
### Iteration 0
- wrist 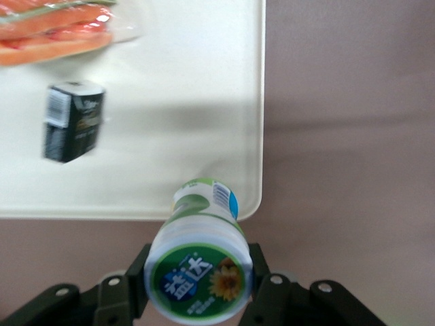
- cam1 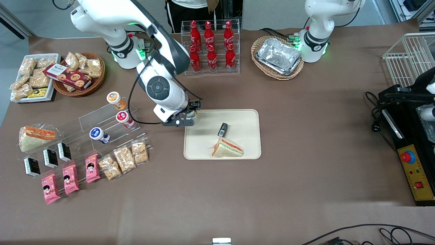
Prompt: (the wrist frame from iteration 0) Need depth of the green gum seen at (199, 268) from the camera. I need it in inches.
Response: 5.0 inches.

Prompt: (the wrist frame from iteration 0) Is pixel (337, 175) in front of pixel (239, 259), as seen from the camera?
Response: No.


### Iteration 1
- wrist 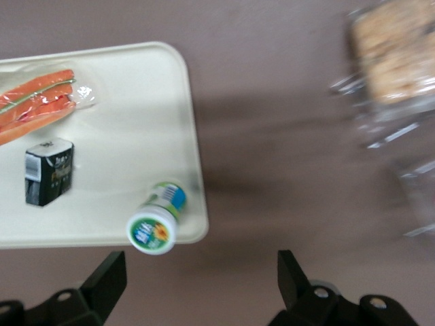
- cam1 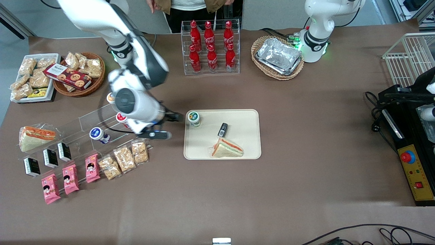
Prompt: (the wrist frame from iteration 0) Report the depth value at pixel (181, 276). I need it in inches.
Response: 5.0 inches.

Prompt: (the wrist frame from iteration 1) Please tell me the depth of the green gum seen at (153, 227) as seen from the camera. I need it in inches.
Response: 10.8 inches.

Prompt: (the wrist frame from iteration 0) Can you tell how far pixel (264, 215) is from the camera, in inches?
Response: 12.7 inches.

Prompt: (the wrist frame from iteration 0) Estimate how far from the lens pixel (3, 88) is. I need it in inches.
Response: 11.2 inches.

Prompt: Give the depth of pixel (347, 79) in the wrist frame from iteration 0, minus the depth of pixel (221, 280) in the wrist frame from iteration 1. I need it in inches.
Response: -6.1 inches.

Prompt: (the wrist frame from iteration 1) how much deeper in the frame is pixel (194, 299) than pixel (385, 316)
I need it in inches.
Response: 13.8 inches.

